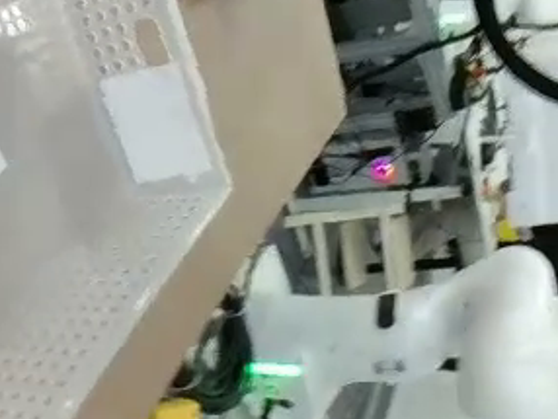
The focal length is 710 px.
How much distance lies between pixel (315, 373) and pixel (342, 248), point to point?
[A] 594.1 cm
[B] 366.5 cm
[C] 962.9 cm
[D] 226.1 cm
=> D
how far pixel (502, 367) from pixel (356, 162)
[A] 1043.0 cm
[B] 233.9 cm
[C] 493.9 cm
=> B
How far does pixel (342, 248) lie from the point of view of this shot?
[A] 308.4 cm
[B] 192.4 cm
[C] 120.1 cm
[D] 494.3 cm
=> A
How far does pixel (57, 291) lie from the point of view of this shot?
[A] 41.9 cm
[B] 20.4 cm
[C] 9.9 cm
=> A
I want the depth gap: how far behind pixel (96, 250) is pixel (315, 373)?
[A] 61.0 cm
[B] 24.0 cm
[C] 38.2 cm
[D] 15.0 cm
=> C
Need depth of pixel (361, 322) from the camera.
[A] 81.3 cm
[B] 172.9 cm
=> A
